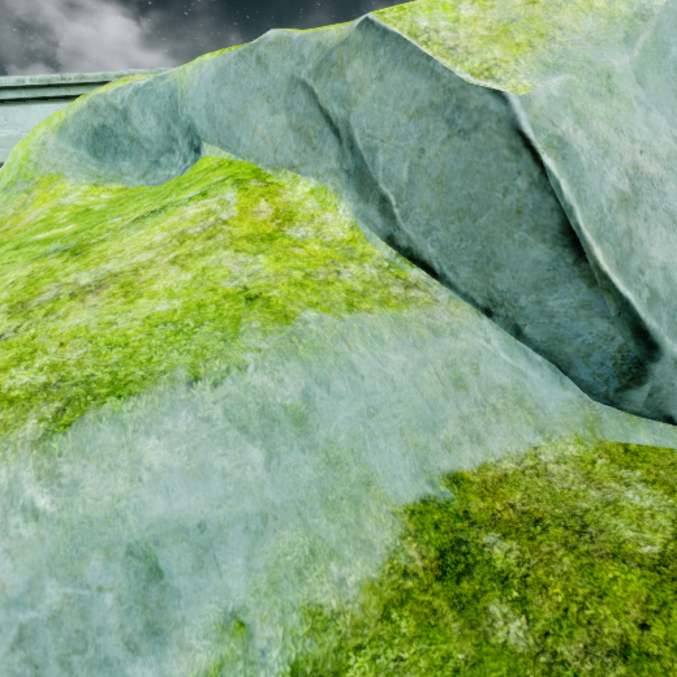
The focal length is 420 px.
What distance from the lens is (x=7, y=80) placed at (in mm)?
5642

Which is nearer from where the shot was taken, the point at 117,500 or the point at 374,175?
the point at 117,500

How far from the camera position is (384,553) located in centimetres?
115

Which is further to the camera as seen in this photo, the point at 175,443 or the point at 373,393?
the point at 373,393

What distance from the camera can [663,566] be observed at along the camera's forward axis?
3.66 ft

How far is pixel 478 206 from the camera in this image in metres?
1.49

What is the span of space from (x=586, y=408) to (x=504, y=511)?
568mm

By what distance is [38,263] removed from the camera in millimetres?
1966

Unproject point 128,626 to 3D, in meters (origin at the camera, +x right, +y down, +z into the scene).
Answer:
(-0.48, 0.65, 0.96)

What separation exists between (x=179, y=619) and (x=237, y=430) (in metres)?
0.44

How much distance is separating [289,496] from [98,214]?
261cm

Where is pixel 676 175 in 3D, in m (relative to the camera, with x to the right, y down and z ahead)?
(1.09, -0.53, 1.38)

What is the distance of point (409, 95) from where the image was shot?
1.59 m

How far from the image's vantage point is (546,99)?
1302 millimetres

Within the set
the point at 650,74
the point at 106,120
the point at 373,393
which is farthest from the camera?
the point at 106,120

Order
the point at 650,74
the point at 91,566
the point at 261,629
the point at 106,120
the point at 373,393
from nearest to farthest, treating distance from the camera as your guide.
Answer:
the point at 91,566 → the point at 261,629 → the point at 373,393 → the point at 650,74 → the point at 106,120

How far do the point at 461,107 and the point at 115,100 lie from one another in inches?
137

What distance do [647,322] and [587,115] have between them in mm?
680

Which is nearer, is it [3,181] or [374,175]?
[374,175]

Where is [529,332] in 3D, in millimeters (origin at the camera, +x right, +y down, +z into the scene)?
(693, -25, 1555)

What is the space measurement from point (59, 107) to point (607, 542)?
802 cm

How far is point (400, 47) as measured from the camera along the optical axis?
1.61 metres

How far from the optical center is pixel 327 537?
1.12 metres
